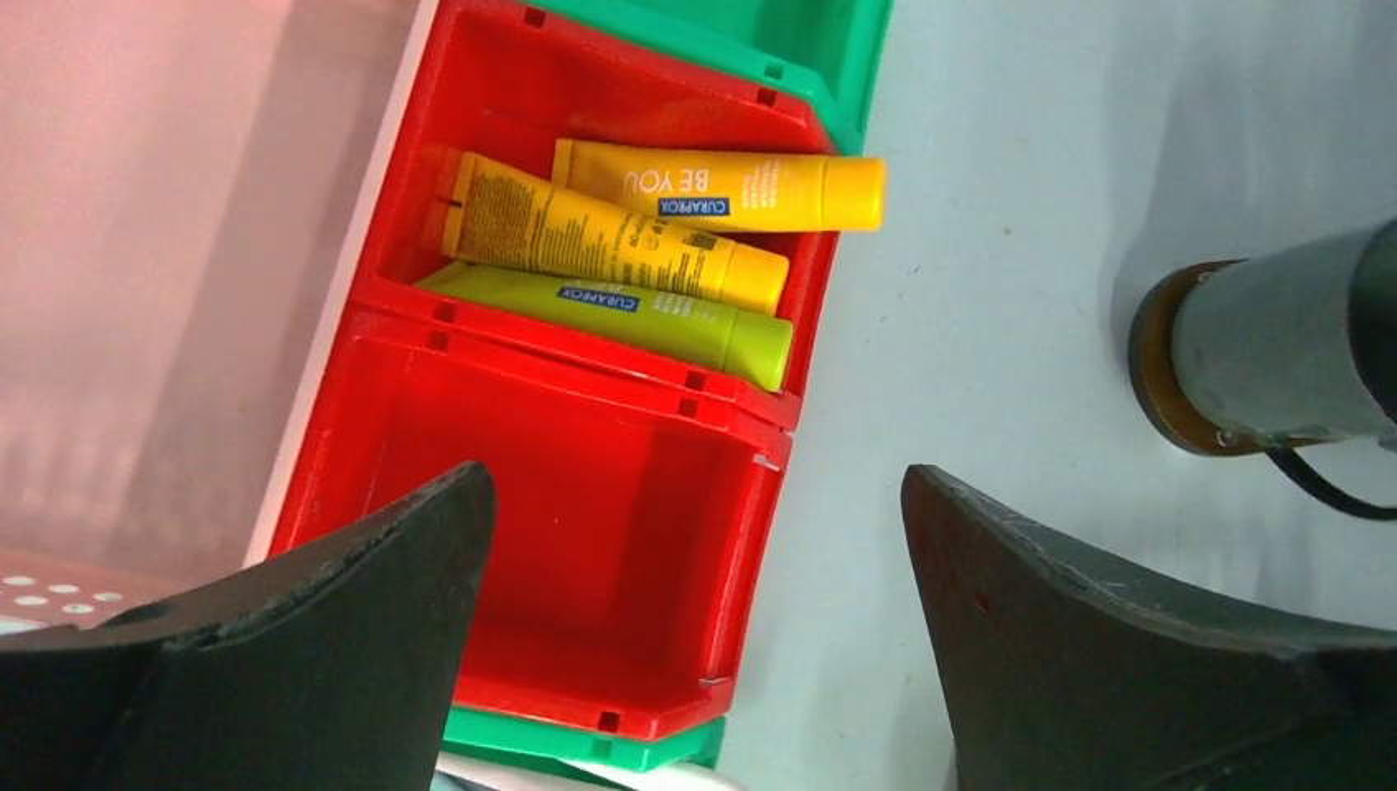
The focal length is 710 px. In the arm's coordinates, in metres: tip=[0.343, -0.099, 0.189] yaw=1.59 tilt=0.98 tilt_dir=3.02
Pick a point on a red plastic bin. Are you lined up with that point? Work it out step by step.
Red plastic bin: at (633, 445)
Going straight down, the gripper lands at: (625, 476)
Gap right in the image ≈ 0.003 m
Gap up in the image ≈ 0.014 m
Image right, in the arm's axes = (cos(yaw), sin(yaw)) = (cos(1.59), sin(1.59)) = (-0.019, 1.000)
Image up, in the arm's axes = (-sin(yaw), cos(yaw)) = (-1.000, -0.019)
Move = gap right × image right + gap up × image up = 0.003 × (-0.019, 1.000) + 0.014 × (-1.000, -0.019) = (-0.014, 0.003) m
Target = tip + move = (0.343, -0.099) + (-0.014, 0.003) = (0.329, -0.096) m
Length of the move = √((-0.014)² + 0.003²) = 0.014 m
Lined up (within 0.02 m)? 0.014 < 0.02, so yes
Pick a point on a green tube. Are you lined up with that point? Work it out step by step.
Green tube: at (715, 336)
Going straight down, the gripper lands at: (625, 476)
Gap right in the image ≈ 0.028 m
Gap up in the image ≈ 0.052 m
Image right, in the arm's axes = (cos(yaw), sin(yaw)) = (cos(1.59), sin(1.59)) = (-0.019, 1.000)
Image up, in the arm's axes = (-sin(yaw), cos(yaw)) = (-1.000, -0.019)
Move = gap right × image right + gap up × image up = 0.028 × (-0.019, 1.000) + 0.052 × (-1.000, -0.019) = (-0.053, 0.027) m
Target = tip + move = (0.343, -0.099) + (-0.053, 0.027) = (0.290, -0.072) m
Length of the move = √((-0.053)² + 0.027²) = 0.059 m
Lined up (within 0.02 m)? 0.059 ≥ 0.02, so no
